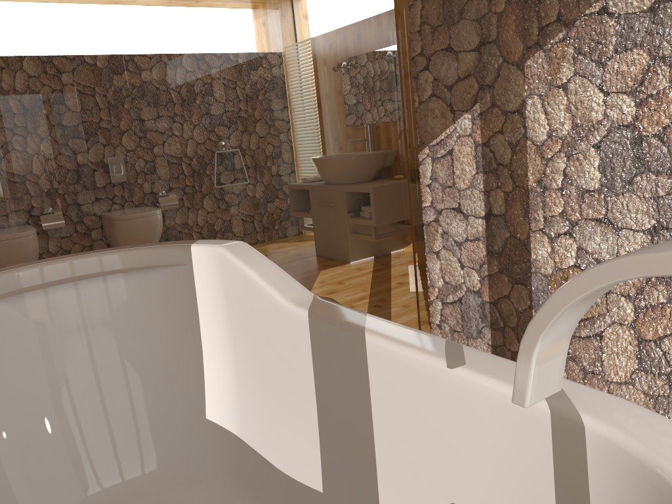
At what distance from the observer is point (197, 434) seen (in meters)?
1.63

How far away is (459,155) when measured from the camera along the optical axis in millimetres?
2163

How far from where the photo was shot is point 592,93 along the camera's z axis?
1690 millimetres

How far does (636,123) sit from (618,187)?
0.61ft

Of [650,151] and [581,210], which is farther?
[581,210]

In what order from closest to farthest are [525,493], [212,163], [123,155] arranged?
[525,493]
[123,155]
[212,163]

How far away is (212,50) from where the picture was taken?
4967 mm

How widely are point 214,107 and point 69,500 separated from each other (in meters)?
4.03

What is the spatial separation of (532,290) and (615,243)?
0.36 meters

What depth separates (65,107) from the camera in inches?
172

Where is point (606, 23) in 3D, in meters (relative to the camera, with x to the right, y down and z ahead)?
(0.75, -0.64, 1.62)

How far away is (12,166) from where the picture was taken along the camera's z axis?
13.9ft

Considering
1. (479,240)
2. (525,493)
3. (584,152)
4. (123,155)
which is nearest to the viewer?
(525,493)

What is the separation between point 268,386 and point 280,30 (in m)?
4.55

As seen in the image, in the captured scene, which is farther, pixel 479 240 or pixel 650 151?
pixel 479 240

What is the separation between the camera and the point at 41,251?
4.39 m

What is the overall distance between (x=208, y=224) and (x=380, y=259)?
1.70 m

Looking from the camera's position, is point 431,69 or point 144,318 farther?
point 431,69

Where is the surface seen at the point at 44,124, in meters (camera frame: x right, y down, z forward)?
(-2.16, -0.95, 4.31)

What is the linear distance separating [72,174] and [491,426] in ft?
14.3

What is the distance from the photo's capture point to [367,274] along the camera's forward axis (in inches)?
153

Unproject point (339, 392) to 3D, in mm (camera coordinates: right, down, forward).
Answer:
(7, 280, 1160)

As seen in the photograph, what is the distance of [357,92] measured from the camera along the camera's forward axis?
180 inches
